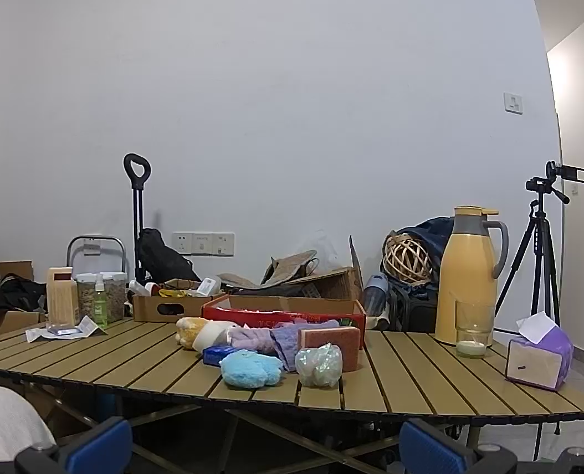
Prompt: Please compare the point at (x=282, y=356) and the point at (x=236, y=204) and say which is nearer to the camera. Reply in plain English.
Response: The point at (x=282, y=356), I think.

Prompt: Please compare the point at (x=208, y=138) and the point at (x=303, y=287) and say which is nearer to the camera. Reply in plain English.
Response: The point at (x=303, y=287), I think.

Prompt: Please compare the point at (x=521, y=341) and the point at (x=467, y=70) and say which is nearer to the camera. Reply in plain English.
Response: The point at (x=521, y=341), I think.

Prompt: How far off is the point at (x=3, y=154) from whoever took this picture? Reply in plain English.
Response: Close to 1.68 m.

